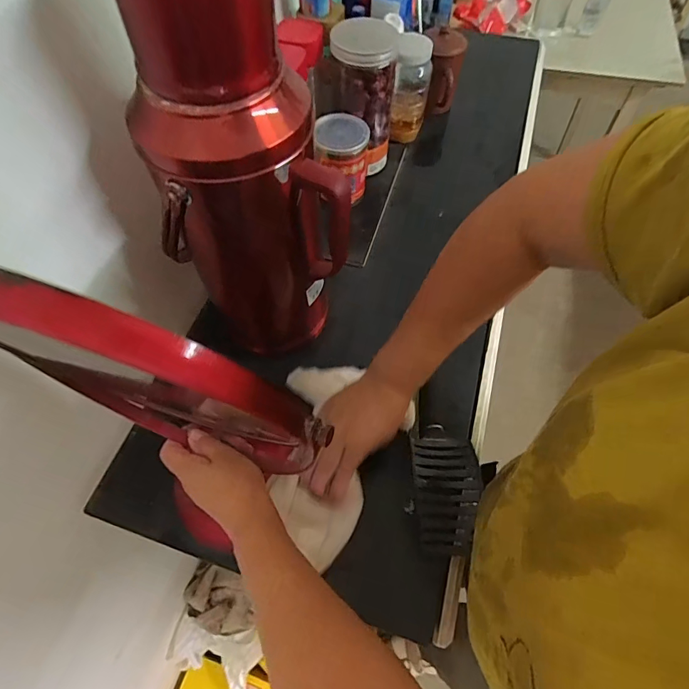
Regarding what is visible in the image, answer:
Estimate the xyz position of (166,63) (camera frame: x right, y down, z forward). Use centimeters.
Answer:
(-12.0, -19.0, 27.7)

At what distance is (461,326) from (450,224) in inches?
20.85

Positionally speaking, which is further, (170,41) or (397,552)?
(397,552)

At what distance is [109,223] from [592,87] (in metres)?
1.330

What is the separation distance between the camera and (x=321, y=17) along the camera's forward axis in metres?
0.623

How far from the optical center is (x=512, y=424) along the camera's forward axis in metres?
1.741

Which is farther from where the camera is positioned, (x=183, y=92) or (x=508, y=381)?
(x=508, y=381)

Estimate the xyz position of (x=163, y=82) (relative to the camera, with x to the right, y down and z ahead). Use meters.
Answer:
(-0.126, -0.183, 0.286)

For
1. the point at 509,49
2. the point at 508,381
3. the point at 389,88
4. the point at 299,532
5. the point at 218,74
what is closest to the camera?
the point at 218,74

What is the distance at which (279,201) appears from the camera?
15.71 inches

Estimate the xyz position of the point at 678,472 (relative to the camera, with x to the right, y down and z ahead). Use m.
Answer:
(0.158, 0.061, 0.195)

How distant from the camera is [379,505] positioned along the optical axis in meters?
0.494

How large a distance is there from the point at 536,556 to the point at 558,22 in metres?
1.502

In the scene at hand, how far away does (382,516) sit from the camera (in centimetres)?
49.1

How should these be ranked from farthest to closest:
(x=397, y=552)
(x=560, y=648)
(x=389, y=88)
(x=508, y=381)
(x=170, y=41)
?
1. (x=508, y=381)
2. (x=389, y=88)
3. (x=397, y=552)
4. (x=170, y=41)
5. (x=560, y=648)

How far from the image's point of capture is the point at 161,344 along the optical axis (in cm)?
17.5

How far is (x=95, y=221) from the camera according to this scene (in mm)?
409

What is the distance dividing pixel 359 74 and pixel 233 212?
357 millimetres

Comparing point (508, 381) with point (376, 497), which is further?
point (508, 381)

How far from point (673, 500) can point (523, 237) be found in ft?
0.690

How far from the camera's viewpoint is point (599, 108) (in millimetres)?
1216

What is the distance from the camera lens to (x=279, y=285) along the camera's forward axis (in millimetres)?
498

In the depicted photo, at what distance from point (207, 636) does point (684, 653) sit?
2.848 feet
